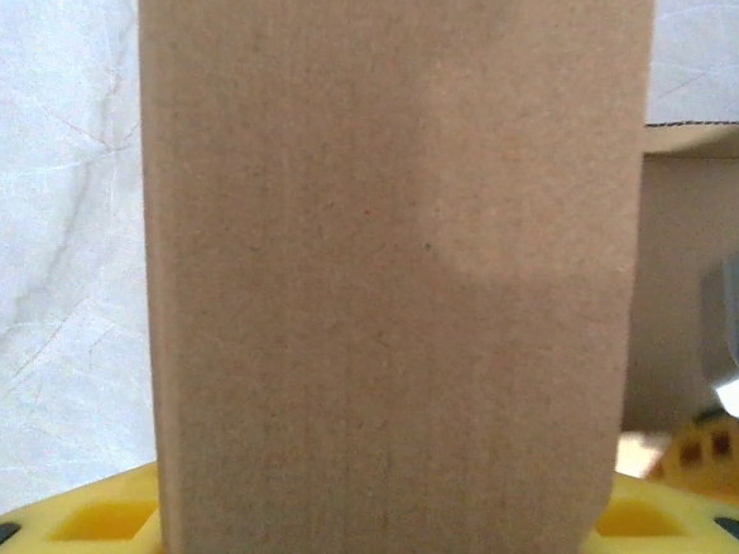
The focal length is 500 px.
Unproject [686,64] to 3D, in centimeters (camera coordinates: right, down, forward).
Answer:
(13.1, -8.8, 20.6)

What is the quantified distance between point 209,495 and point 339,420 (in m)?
0.016

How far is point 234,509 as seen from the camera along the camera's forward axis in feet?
0.169

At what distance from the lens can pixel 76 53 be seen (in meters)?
0.182

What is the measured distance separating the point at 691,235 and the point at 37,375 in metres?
0.274

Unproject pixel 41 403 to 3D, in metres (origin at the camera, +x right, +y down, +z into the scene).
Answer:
(-0.133, 0.051, 0.195)

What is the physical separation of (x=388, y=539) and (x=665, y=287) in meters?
0.198

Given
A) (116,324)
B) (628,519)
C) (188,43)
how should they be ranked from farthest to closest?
(116,324)
(628,519)
(188,43)

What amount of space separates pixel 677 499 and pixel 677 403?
0.513ft

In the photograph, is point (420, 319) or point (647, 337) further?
point (647, 337)

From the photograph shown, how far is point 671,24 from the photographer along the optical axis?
0.204 m

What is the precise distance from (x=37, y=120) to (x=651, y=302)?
0.254 metres

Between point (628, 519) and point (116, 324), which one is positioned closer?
point (628, 519)

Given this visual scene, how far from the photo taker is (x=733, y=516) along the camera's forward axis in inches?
2.54

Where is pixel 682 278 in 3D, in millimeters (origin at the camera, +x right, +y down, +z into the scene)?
(131, 1, 209)

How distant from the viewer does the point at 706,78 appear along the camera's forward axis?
20.8 centimetres

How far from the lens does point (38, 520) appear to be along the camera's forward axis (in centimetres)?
6.3

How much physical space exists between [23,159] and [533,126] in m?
0.202

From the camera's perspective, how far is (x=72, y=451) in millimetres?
198

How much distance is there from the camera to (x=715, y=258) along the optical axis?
0.688 ft

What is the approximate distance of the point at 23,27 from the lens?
0.179 m

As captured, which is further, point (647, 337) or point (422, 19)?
point (647, 337)

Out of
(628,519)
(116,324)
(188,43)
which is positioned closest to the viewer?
(188,43)
